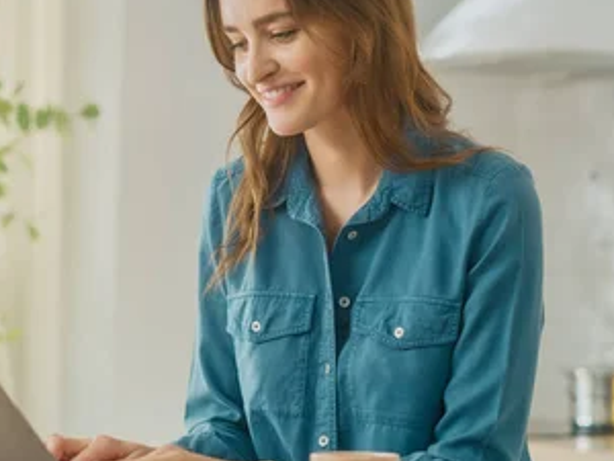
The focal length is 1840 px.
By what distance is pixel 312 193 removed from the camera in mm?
2094

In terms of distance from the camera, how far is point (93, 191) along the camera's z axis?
375 cm

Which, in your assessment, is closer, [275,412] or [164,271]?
[275,412]

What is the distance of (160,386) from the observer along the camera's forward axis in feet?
12.2

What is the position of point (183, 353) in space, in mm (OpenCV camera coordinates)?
(-252, 251, 3748)

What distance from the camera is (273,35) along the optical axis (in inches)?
79.0

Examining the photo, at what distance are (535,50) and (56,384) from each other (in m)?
1.18

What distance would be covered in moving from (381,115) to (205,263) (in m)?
0.30

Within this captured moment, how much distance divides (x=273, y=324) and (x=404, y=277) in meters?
0.18

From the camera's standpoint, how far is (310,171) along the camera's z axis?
83.8 inches

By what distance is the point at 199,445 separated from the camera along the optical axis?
82.7 inches

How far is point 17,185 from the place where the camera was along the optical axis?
148 inches

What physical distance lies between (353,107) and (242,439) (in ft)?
1.34

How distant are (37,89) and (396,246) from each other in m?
1.88

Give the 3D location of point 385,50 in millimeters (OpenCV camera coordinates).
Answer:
(87, -199, 2041)

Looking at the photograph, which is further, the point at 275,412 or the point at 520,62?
the point at 520,62

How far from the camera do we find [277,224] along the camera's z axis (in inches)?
83.3

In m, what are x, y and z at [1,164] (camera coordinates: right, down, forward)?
(-0.59, -0.13, 3.50)

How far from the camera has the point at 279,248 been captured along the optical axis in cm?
210

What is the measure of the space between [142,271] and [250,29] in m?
1.75

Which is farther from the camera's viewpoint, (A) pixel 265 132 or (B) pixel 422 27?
(B) pixel 422 27
